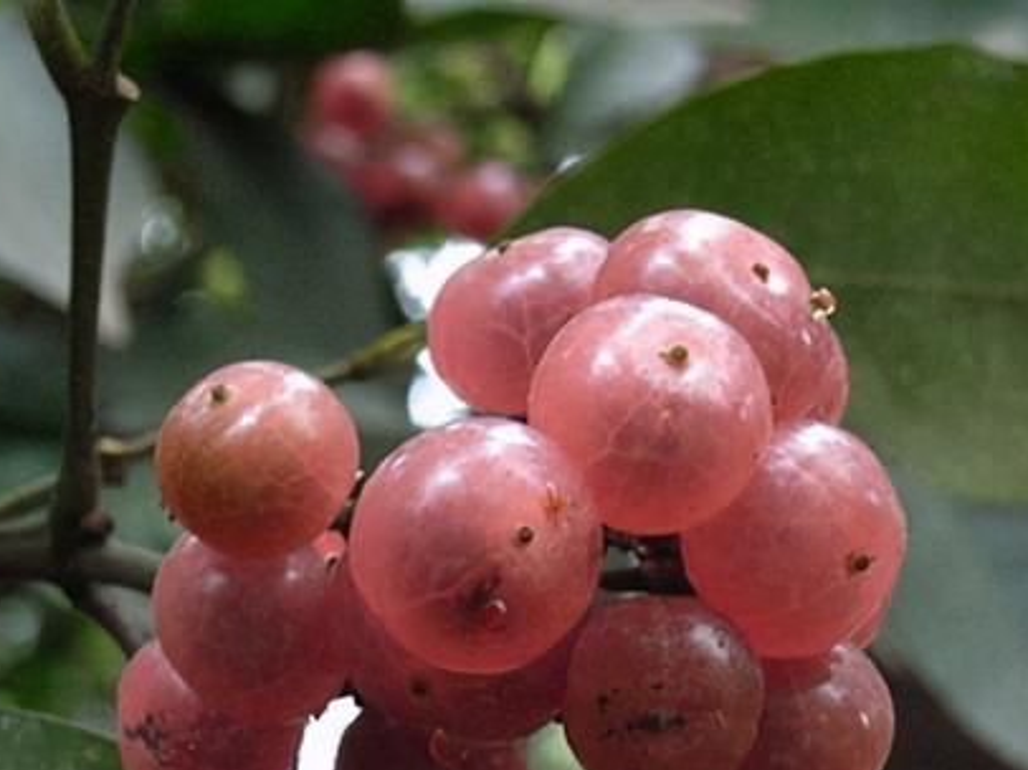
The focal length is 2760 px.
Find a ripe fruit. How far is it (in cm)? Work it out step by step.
Position in the image: (477, 545)
Edges: (459, 421), (492, 672)
Size in pixels = √((492 − 459)² + (672 − 421)²) = 253 px
Real size ≈ 1.1 cm
Distance from the camera = focal length × real size / size in pixels = 2760 × 1.1 / 253 = 12.0 cm
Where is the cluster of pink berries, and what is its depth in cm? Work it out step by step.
Position in the image: (522, 553)
Edges: (127, 675), (872, 462)
Size in pixels = √((872 − 127)² + (675 − 462)²) = 775 px
Real size ≈ 3.6 cm
Distance from the camera = focal length × real size / size in pixels = 2760 × 3.6 / 775 = 12.8 cm
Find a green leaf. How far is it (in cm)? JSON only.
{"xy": [976, 254], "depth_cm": 17.8}
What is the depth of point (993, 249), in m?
0.18
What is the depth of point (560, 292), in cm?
13.9
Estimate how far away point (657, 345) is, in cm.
12.8
